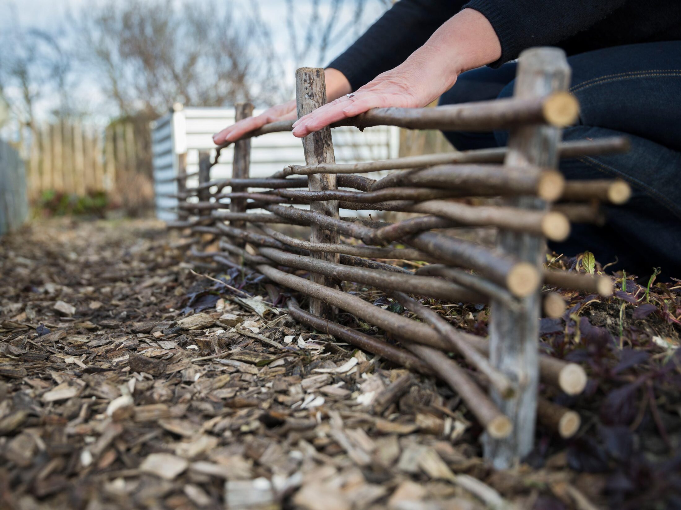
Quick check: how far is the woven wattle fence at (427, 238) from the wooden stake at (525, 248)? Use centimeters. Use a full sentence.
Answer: Going straight from the woven wattle fence at (427, 238) to the wooden stake at (525, 248) covers 13.0 centimetres.
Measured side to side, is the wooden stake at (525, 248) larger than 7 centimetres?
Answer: no
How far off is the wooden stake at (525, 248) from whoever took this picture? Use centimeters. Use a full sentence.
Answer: The camera is separated from the wooden stake at (525, 248) by 64.1 centimetres.
